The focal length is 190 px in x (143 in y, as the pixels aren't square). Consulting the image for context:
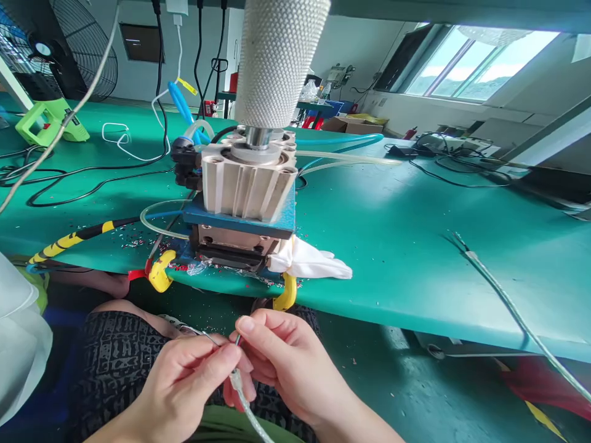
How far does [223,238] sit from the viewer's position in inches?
6.89

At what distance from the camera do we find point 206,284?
235mm

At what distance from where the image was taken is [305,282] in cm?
28.0

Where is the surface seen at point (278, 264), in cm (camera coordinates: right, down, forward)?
(-1.8, 6.0, 20.6)

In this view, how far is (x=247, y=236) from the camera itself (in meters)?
0.174

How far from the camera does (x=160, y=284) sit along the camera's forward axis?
21.4 cm

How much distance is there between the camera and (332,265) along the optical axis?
239mm

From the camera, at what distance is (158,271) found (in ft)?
0.644

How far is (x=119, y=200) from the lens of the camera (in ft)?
0.959

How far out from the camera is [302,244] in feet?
0.759

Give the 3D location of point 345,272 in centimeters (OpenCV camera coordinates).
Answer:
(5.4, 8.0, 25.7)

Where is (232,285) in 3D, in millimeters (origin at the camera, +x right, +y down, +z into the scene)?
(-81, 113, 243)
